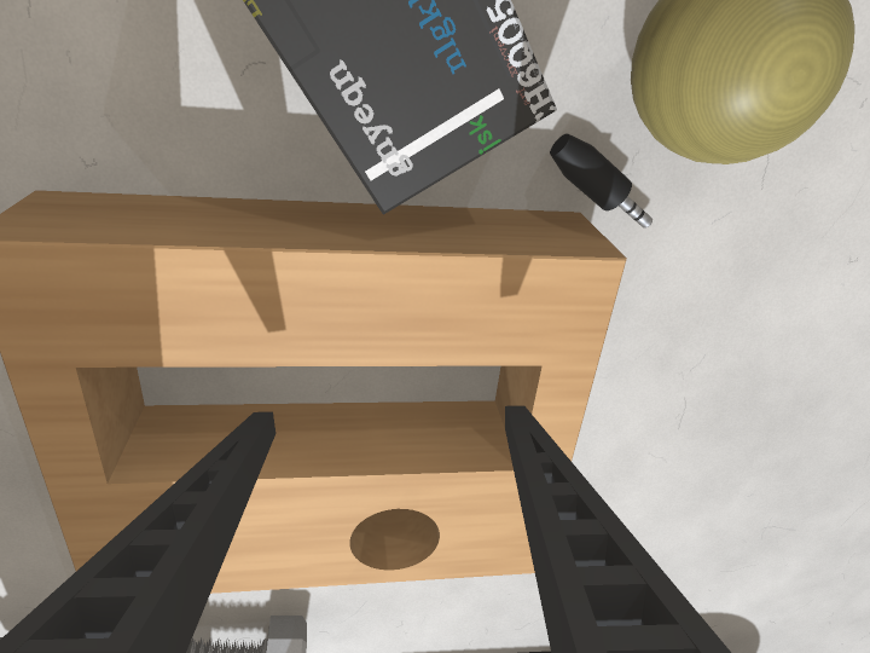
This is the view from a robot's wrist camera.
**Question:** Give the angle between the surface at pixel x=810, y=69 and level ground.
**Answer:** 9°.

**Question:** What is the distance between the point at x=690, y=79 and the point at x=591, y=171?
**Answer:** 1.4 in.

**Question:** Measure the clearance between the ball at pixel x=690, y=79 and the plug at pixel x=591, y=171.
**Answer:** 0.5 in.

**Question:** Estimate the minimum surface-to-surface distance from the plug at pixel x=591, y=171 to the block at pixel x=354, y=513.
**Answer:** 0.2 in.

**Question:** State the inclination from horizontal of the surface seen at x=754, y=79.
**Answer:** 23°.

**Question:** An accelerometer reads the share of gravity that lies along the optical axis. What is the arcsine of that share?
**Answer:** 58°.

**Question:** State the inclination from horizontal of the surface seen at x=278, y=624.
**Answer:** 60°.

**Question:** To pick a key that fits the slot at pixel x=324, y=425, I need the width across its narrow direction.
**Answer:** 1.4 in.

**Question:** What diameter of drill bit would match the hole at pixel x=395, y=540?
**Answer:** 1.1 in.

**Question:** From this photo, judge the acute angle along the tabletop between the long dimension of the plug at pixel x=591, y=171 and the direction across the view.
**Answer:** 39°.

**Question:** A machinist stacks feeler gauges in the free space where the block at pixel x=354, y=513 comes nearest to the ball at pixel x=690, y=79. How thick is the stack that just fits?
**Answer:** 1.0 in.

